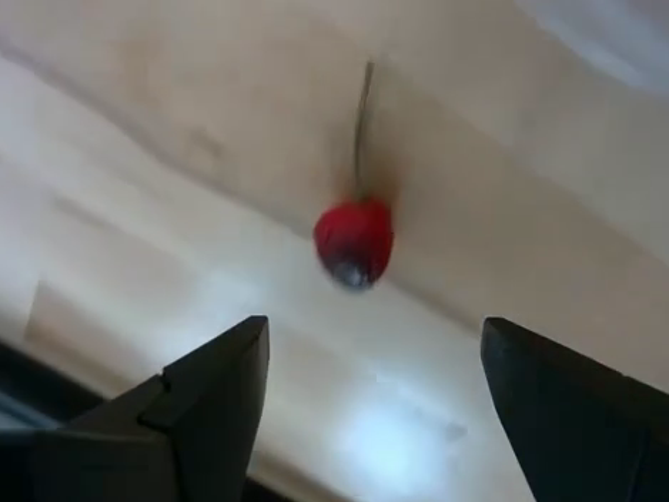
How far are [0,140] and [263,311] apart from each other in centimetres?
9.9

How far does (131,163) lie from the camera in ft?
0.452

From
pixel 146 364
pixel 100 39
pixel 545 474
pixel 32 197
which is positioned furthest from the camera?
pixel 146 364

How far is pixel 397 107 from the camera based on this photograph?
11.1 centimetres

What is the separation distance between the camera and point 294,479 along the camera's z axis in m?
0.209

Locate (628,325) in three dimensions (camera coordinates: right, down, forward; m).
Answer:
(0.082, 0.021, 0.128)

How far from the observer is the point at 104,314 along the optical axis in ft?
0.584

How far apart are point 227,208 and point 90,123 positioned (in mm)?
46

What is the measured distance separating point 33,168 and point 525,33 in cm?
14.8

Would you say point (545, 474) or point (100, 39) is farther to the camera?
point (100, 39)

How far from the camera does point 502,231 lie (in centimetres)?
12.2

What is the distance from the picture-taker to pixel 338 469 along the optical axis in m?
0.197

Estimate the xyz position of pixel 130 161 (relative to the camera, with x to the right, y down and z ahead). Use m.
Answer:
(-0.061, -0.027, 0.137)

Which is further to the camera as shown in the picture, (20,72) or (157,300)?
(157,300)

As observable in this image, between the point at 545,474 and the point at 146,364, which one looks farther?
the point at 146,364

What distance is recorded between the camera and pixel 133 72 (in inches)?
4.81

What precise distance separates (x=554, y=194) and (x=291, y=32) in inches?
2.93

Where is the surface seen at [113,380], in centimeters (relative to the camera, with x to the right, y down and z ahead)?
(-9.7, 5.7, 20.1)

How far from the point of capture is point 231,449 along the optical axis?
0.080m

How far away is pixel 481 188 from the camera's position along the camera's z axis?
11.7 cm

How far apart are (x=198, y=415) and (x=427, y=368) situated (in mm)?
103

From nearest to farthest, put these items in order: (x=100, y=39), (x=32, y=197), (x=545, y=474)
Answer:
1. (x=545, y=474)
2. (x=100, y=39)
3. (x=32, y=197)

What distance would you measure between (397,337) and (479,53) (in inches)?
3.44
